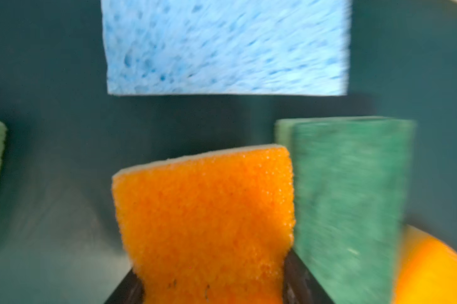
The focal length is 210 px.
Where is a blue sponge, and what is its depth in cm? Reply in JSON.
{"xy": [226, 5], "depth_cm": 9.9}
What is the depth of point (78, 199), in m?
0.109
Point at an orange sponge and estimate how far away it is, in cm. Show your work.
Pixel: (205, 209)
Opposite edges: (121, 231), (294, 223)
Span in pixels = √((294 − 121)² + (231 − 223)²) = 173 px
Actual span ≈ 6.2 cm
Depth = focal length × actual span ÷ span in pixels = 210 × 6.2 ÷ 173 = 7.5 cm
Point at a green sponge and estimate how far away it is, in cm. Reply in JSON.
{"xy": [349, 154], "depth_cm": 11.3}
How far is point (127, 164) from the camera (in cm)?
11.1
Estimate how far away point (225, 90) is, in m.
0.103
